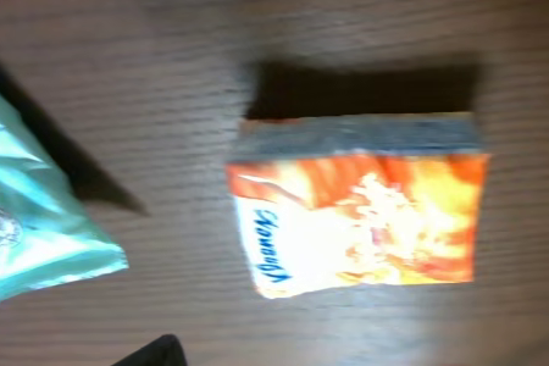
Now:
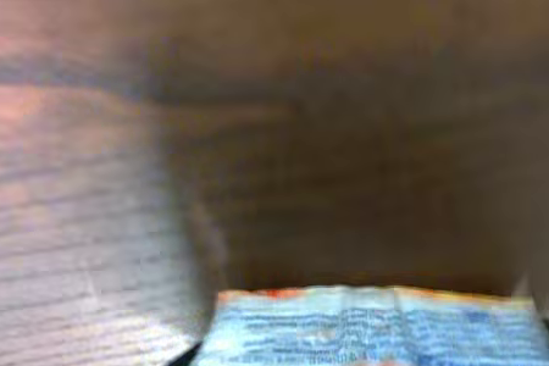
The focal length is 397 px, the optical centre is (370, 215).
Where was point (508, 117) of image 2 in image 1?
out of view
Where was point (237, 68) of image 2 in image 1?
out of view
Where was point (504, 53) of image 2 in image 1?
out of view
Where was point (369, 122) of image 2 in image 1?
out of view
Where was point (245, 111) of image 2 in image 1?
out of view
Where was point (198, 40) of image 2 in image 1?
out of view
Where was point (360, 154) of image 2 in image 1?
out of view
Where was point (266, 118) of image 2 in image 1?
out of view
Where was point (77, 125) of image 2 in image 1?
out of view
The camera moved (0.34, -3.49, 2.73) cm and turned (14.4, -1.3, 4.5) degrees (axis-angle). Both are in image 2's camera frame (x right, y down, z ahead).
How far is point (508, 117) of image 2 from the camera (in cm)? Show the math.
Match in image 1: out of view, so can't triangulate
Depth by eye ≈ 8.3 cm
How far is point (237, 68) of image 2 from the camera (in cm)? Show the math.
Match in image 1: out of view, so can't triangulate
Depth by eye ≈ 7.6 cm
